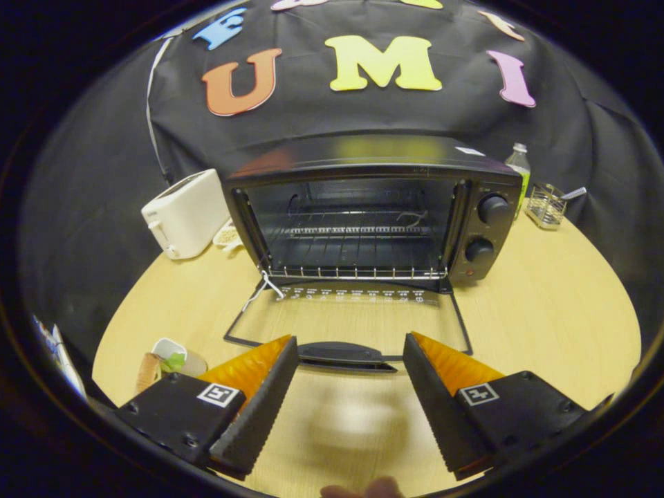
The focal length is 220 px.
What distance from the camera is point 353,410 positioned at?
0.528 ft

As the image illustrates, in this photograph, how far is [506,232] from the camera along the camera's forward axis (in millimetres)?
194

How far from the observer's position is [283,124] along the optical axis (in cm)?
59.3

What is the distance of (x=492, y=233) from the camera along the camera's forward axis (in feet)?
0.661

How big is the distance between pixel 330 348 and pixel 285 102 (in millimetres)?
750

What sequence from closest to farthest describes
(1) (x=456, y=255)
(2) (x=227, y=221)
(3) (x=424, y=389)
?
(3) (x=424, y=389) → (1) (x=456, y=255) → (2) (x=227, y=221)

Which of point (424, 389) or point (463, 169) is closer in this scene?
point (424, 389)

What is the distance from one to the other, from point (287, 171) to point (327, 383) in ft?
0.822

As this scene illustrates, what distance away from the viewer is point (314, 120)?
580mm

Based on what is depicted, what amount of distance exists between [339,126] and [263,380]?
0.709m

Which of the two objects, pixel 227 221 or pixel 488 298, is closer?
pixel 488 298

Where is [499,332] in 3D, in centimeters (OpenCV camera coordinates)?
(20.2, 11.9, 19.7)

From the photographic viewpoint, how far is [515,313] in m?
0.211

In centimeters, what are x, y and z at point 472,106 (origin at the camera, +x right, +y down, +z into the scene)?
(43.0, -53.4, 45.0)

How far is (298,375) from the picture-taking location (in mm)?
203

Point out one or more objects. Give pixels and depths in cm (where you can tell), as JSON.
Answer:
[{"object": "white toaster", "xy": [184, 212], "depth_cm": 36.8}, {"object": "wooden table", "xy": [548, 312]}, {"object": "clear bottle", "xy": [519, 170]}, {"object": "small wire holder", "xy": [546, 205]}, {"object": "black cloth wall", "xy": [348, 114], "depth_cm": 55.8}, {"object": "utensil handle", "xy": [575, 193]}]

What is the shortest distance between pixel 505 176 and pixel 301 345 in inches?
11.84

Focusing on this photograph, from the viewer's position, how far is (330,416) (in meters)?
0.157
